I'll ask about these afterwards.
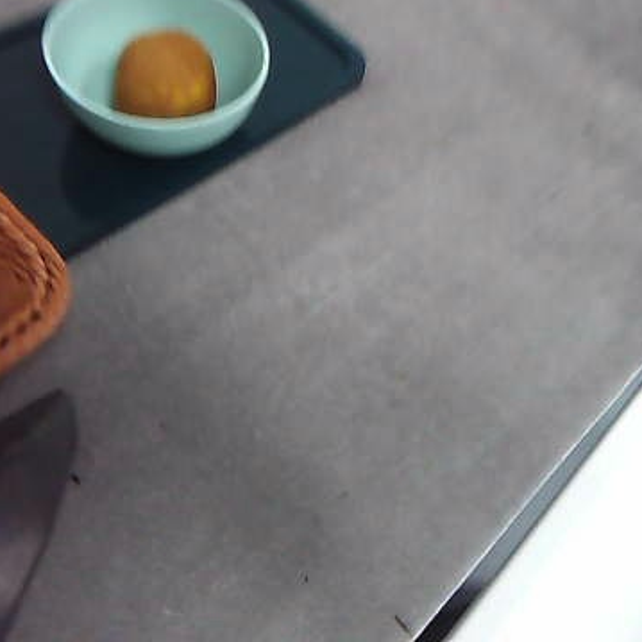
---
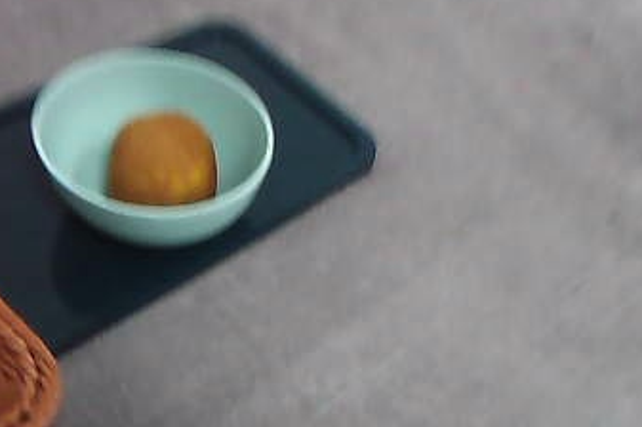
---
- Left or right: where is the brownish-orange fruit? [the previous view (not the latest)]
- Left.
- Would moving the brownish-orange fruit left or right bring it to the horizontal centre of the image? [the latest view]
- Right.
